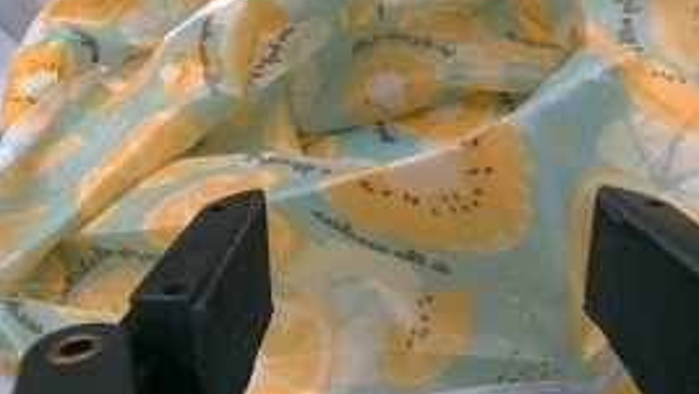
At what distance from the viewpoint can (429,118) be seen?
263mm

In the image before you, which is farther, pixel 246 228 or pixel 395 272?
pixel 395 272

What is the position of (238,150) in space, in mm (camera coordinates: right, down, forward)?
(-44, -19, 230)

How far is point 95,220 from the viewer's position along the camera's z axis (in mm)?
186

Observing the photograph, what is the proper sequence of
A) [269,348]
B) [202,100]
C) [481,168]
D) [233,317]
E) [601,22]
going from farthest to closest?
[202,100] → [601,22] → [269,348] → [481,168] → [233,317]

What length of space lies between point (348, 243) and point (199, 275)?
65 millimetres

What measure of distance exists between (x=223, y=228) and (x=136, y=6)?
0.188m

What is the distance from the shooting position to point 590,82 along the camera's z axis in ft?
0.433

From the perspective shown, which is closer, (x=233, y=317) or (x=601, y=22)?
(x=233, y=317)

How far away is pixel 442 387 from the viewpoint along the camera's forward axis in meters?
0.133

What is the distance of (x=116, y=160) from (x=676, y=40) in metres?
0.181

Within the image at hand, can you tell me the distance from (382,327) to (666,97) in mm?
93

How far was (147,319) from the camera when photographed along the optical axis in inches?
2.73

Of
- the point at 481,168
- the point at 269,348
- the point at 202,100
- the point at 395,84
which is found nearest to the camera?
the point at 481,168

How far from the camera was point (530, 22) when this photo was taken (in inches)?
9.90

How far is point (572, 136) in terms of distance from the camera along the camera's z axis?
12.6 centimetres

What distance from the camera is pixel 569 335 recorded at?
0.396ft

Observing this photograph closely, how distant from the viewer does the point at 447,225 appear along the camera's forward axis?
0.124m

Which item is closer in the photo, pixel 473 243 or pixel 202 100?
pixel 473 243

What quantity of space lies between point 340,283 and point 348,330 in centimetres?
1.2

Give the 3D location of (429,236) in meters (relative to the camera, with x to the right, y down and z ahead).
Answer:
(0.018, 0.009, 0.127)

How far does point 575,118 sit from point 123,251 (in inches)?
5.39

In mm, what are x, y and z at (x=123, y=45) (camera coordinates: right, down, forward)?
(-92, -62, 236)
